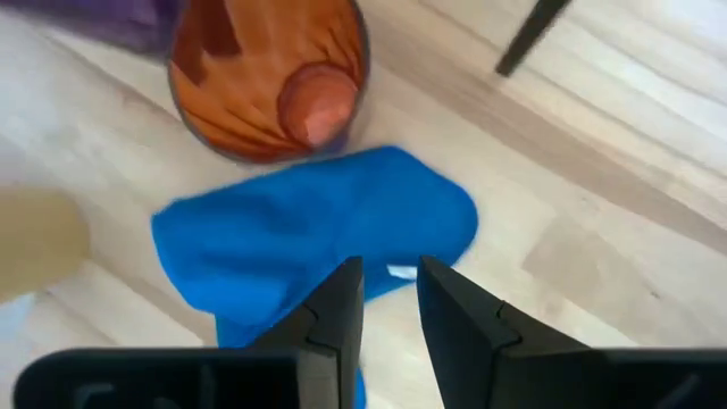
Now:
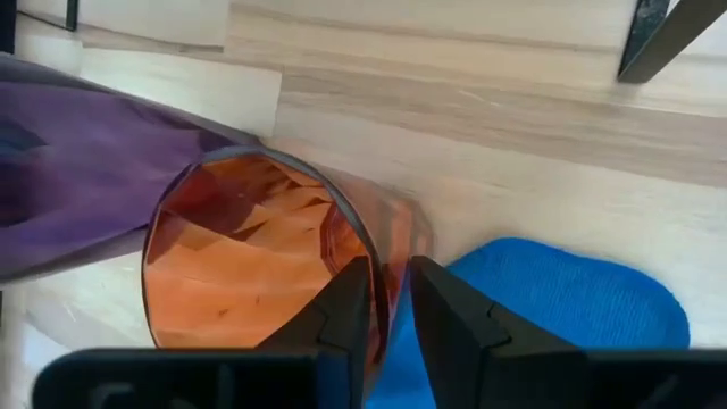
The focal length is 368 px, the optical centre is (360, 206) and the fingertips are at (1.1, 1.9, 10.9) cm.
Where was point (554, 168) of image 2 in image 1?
[444, 113]
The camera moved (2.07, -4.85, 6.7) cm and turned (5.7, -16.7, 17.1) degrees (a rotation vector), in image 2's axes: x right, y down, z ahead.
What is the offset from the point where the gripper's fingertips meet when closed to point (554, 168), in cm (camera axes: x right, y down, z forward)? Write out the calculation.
Same point in image 1: (444, 113)
Lens distortion: small
With the camera's turn undone = (444, 113) rotated by (-5.7, 16.7, -17.1) degrees = (533, 104)
Shift in y = 104 − 168 = -64 px
Pixels from centre = 104 − 206 = -102 px
Depth = (focal length × move down − pixels from centre × move ahead) ÷ shift = (368 × (-4.85) − (-102) × 6.7) ÷ (-64) = (-1784.8 − (-683.4)) ÷ (-64) = -1101.4 ÷ (-64) = 17.2 cm
Right of the camera = (x − centre x) × depth ÷ focal length = (554 − 360) × 17.2 ÷ 368 = 9.1 cm
Down from the camera = (y − centre y) × depth ÷ focal length = (168 − 206) × 17.2 ÷ 368 = -1.8 cm
Offset = (right, down, depth) − fingertips = (9.1, -1.8, 17.2) − (1.1, 1.9, 10.9) = (8.0, -3.7, 6.3) cm
Between the fingers? no
